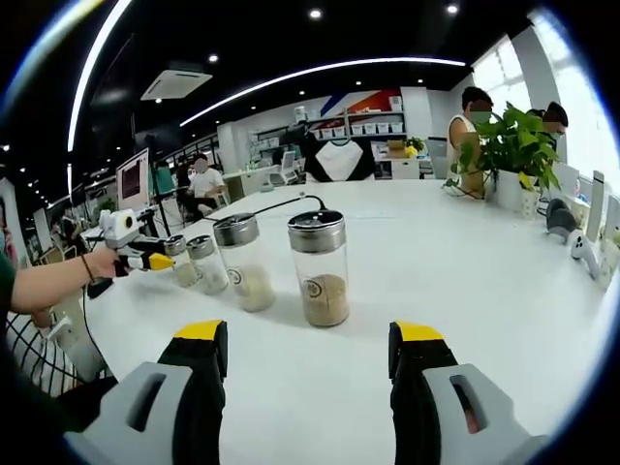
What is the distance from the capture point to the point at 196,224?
0.721m

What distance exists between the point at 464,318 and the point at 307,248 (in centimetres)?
20.1

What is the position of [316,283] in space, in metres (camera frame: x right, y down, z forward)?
(0.008, 0.047, 0.189)

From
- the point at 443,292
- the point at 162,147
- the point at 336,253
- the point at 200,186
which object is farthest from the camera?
the point at 200,186

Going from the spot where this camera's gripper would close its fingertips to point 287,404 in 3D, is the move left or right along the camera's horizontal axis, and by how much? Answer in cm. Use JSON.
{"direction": "left", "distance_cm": 2.8}

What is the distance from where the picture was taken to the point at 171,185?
1.572 metres

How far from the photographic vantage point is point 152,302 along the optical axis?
0.279 meters

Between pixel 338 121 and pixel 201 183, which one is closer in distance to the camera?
pixel 201 183

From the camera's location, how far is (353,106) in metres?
4.269

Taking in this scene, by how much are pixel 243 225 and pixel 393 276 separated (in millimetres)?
218

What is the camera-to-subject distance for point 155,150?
1446 mm

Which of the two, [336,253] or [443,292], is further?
[443,292]

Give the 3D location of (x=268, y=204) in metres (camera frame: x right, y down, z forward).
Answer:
(-0.157, -0.116, 0.821)

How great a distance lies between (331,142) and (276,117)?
4529 mm

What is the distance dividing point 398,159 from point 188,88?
3.437 metres

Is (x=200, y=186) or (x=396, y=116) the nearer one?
(x=200, y=186)

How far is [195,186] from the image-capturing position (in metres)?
2.214

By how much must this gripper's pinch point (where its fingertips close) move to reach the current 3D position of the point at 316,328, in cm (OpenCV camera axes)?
(-0.1, 5.2, 8.5)

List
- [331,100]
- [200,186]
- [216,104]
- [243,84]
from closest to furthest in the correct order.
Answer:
[200,186] < [243,84] < [216,104] < [331,100]

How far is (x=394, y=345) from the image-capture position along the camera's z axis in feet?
0.274

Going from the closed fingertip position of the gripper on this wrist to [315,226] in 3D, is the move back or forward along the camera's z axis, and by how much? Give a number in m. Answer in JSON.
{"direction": "forward", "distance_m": 0.045}

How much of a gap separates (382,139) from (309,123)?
6.164 feet

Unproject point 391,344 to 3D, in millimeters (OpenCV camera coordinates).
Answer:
(43, 57, 88)

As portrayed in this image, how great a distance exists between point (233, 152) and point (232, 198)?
2346 millimetres

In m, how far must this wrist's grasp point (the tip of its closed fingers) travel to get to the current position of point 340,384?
0.081

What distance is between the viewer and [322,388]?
14.1 centimetres

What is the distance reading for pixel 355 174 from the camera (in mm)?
1219
